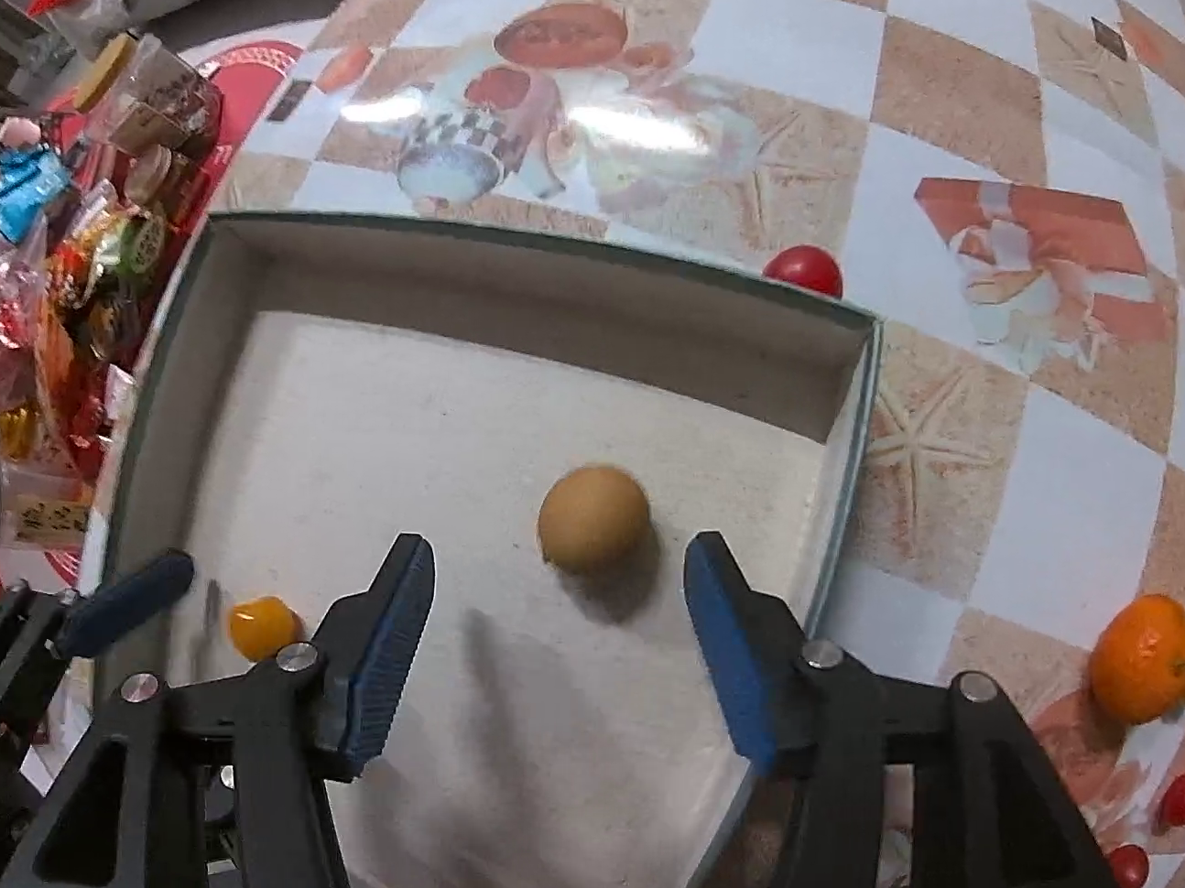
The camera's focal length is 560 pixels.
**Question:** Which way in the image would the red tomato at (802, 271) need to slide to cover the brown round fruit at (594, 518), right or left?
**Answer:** left

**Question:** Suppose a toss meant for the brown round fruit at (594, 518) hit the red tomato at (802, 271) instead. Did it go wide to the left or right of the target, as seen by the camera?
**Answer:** right

